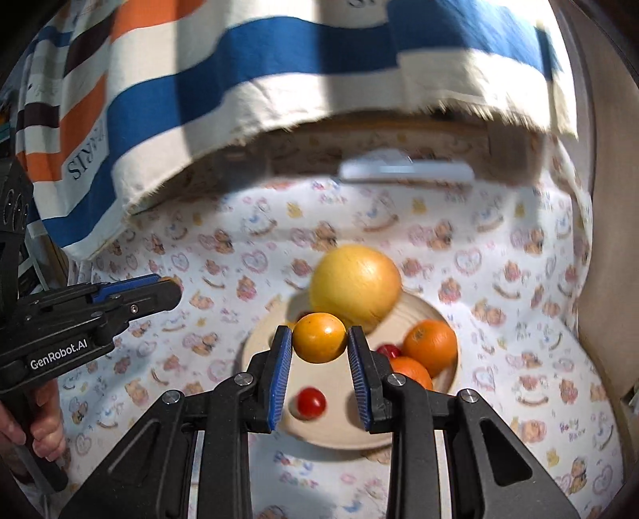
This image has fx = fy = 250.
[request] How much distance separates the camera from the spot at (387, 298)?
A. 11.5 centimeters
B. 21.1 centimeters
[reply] B
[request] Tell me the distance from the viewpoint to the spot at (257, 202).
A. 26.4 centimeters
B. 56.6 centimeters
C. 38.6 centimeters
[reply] A
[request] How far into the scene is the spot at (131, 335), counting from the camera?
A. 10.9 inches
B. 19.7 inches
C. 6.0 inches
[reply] A
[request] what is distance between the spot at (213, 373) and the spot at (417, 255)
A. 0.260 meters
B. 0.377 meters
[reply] A
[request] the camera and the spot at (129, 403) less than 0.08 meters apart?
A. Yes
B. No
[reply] B
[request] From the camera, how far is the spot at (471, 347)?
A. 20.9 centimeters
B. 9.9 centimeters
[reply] A
